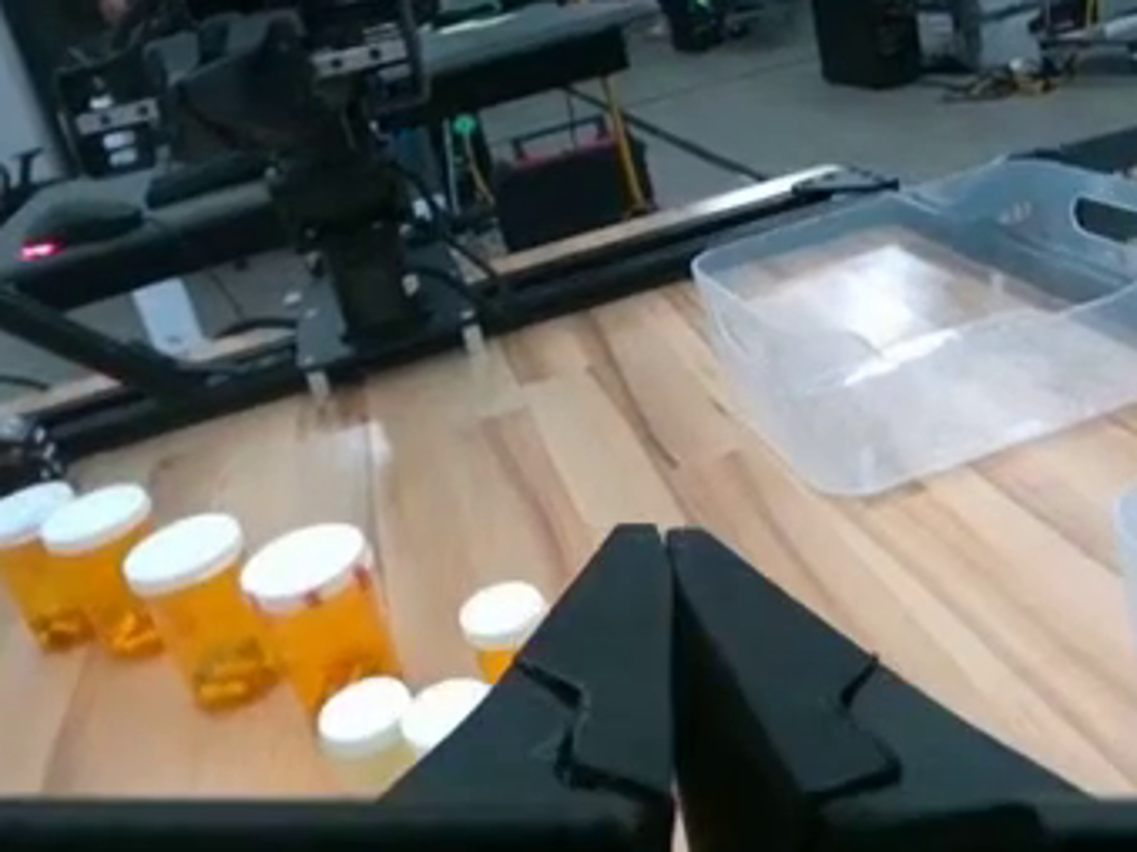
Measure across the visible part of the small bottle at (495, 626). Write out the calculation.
True size ≈ 2.7 cm
Opposite edges: (473, 650), (534, 588)
Size in the image = √((534 - 473)² + (650 - 588)²) = 87 px
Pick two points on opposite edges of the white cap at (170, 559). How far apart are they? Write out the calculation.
True size ≈ 4.5 cm
Opposite edges: (125, 578), (240, 532)
Size in the image = √((240 - 125)² + (578 - 532)²) = 124 px
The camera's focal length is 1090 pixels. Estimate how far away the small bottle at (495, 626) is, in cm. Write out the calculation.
Distance = focal length · true size / size in the image = 1090 · 2.7 / 87 = 33.8 cm
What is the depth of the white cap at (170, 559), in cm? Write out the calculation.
Distance = focal length · true size / size in the image = 1090 · 4.5 / 124 = 39.6 cm
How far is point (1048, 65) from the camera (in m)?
4.321
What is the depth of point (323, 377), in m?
0.720
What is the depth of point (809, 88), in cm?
502.1
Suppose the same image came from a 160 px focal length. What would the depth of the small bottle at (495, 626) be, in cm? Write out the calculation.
Distance = focal length · true size / size in the image = 160 · 2.7 / 87 = 5.0 cm
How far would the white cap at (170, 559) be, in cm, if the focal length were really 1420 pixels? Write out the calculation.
Distance = focal length · true size / size in the image = 1420 · 4.5 / 124 = 51.5 cm
